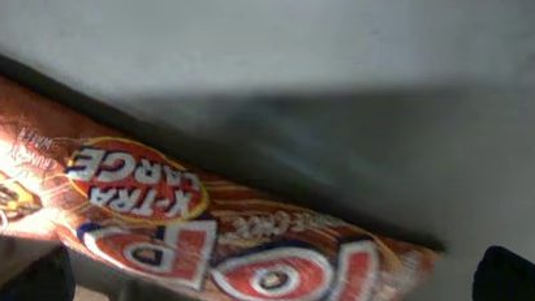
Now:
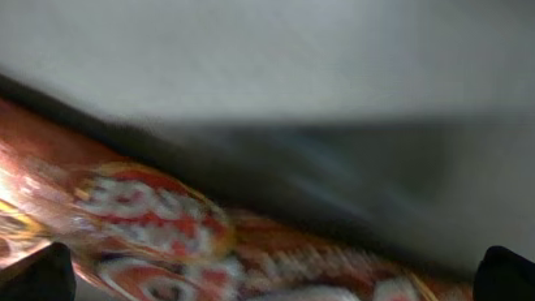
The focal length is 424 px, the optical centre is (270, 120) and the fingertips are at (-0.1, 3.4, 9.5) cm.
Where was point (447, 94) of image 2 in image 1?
[408, 67]
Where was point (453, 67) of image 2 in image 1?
[414, 42]
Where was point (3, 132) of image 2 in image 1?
out of view
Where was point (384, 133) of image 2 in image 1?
[351, 103]
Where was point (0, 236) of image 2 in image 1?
out of view
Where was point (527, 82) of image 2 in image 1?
[481, 57]
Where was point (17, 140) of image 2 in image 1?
[9, 111]
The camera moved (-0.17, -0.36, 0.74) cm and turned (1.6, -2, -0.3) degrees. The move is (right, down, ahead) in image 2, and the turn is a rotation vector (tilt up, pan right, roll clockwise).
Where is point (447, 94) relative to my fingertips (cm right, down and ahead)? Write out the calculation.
In image 1: (408, 67)
Lens distortion: small
Corrected for the turn = (408, 67) rotated by (-1.6, 2, 0.3) degrees = (424, 79)
Disparity in x = 424 - 447 = -23 px
Pixels from centre = 424 - 270 = 154 px
Depth = (focal length × move right - pixels from centre × move ahead) / disparity = (424 × (-0.17) - 154 × 0.74) / (-23) = (-72.08 - 113.96) / (-23) = -186.04 / (-23) = 8.1 cm
Right of the camera = (x - centre x) × depth / focal length = (447 - 270) × 8.1 / 424 = 3.4 cm
Down from the camera = (y - centre y) × depth / focal length = (94 - 120) × 8.1 / 424 = -0.5 cm
Offset = (right, down, depth) - fingertips = (3.4, -0.5, 8.1) - (-0.1, 3.4, 9.5) = (3.5, -3.9, -1.4) cm
Would closing now pinch that exact spot? no
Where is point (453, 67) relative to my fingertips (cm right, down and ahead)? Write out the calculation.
In image 1: (414, 42)
Lens distortion: small
Corrected for the turn = (414, 42) rotated by (-1.6, 2, 0.3) degrees = (430, 54)
Disparity in x = 430 - 453 = -23 px
Pixels from centre = 430 - 270 = 160 px
Depth = (focal length × move right - pixels from centre × move ahead) / disparity = (424 × (-0.17) - 160 × 0.74) / (-23) = (-72.08 - 118.4) / (-23) = -190.48 / (-23) = 8.3 cm
Right of the camera = (x - centre x) × depth / focal length = (453 - 270) × 8.3 / 424 = 3.6 cm
Down from the camera = (y - centre y) × depth / focal length = (67 - 120) × 8.3 / 424 = -1.0 cm
Offset = (right, down, depth) - fingertips = (3.6, -1.0, 8.3) - (-0.1, 3.4, 9.5) = (3.7, -4.4, -1.2) cm
Would closing now pinch that exact spot? no
